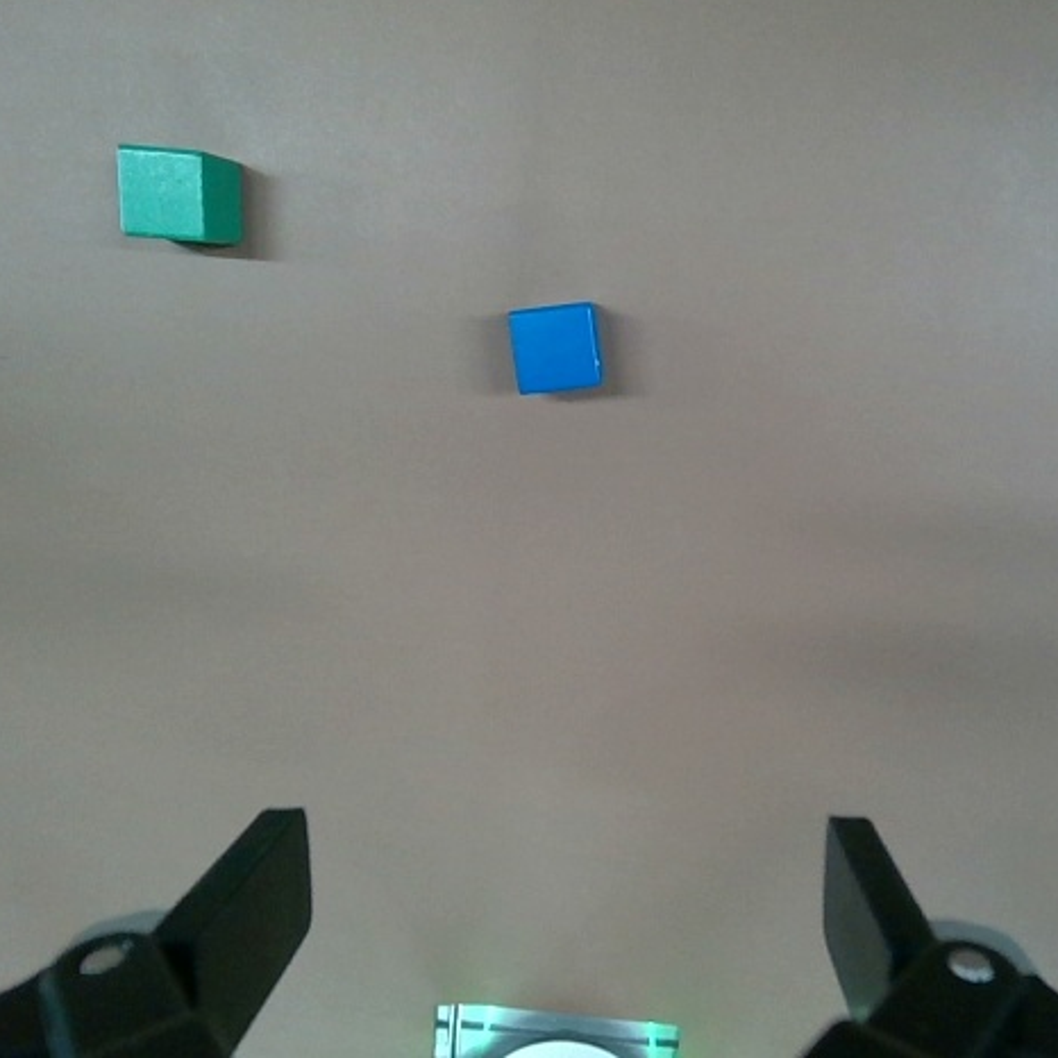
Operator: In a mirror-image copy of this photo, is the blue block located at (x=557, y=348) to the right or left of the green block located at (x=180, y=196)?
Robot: Left
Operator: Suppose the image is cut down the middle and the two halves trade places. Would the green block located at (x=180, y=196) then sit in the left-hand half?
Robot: No
